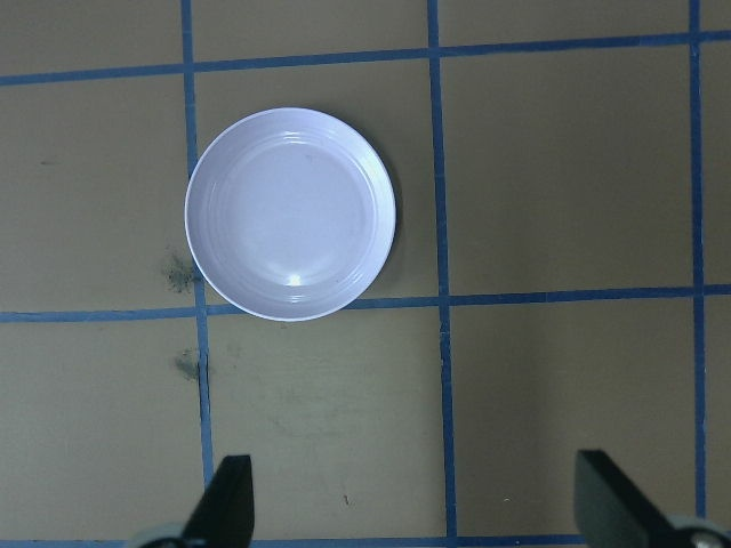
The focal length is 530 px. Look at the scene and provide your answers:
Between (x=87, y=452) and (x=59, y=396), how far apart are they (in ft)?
0.208

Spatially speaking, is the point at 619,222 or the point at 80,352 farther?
the point at 80,352

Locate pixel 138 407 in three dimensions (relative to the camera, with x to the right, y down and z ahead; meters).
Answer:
(-0.234, 0.137, 0.530)

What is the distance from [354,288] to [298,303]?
0.190ft

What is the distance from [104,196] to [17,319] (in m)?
0.155

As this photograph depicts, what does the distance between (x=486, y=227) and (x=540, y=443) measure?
0.215m

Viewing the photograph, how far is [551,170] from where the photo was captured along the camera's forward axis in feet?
1.643

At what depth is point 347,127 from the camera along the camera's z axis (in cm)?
48.8

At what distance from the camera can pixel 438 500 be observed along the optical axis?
518mm

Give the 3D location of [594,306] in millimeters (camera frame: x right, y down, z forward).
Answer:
(212, 34, 503)

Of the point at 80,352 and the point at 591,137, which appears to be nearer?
the point at 591,137

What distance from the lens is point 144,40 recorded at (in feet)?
1.696

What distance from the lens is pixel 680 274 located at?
19.59 inches

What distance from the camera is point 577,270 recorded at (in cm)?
50.3

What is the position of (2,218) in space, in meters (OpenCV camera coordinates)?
(-0.373, -0.053, 0.531)

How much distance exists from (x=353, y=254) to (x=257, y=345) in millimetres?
131

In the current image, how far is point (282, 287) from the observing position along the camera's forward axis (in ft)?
1.692

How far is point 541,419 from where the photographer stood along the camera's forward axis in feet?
1.672

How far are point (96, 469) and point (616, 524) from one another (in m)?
0.553

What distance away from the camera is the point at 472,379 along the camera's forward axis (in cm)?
51.2
